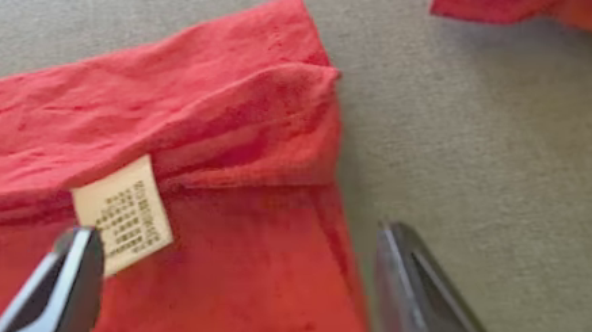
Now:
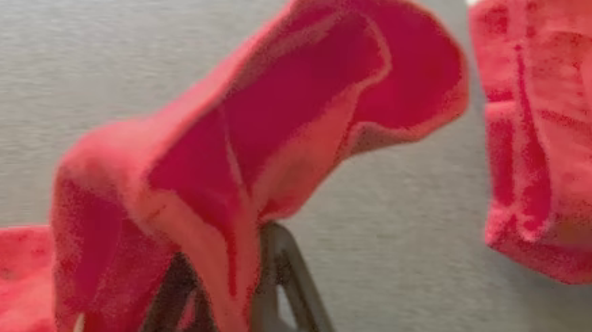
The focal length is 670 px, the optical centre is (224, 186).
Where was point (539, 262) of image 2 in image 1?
[477, 10]
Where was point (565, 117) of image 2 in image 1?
out of view
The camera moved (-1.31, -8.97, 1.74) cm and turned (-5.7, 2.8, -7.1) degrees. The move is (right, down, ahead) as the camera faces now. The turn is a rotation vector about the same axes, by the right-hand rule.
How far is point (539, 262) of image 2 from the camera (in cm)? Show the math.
In image 1: (477, 10)
Lens distortion: small
Without the rotation = (477, 10) rotated by (5.7, -2.8, 7.1) degrees = (471, -28)
Disparity in y = -28 − 262 = -290 px
Pixels from centre = -28 − 186 = -214 px
Depth = (focal length × move down − pixels from centre × move ahead) / disparity = (670 × (-8.97) − (-214) × 1.74) / (-290) = (-6009.9 − (-372.36)) / (-290) = -5637.54 / (-290) = 19.4 cm
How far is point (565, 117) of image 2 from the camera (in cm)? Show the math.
In image 1: out of view, so can't triangulate
Depth by eye ≈ 18.9 cm
